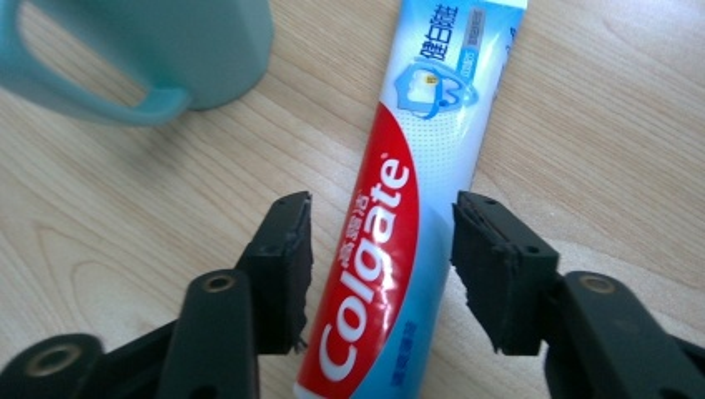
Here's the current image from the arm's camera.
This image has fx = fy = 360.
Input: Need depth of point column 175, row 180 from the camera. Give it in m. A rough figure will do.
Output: Around 0.16 m.
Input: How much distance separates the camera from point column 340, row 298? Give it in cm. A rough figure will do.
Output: Around 12 cm.
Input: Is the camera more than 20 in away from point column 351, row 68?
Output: No.
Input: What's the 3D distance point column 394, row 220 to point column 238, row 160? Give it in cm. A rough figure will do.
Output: Around 8 cm.
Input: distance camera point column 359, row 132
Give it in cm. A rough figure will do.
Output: Around 16 cm.
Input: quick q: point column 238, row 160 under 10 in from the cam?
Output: Yes.
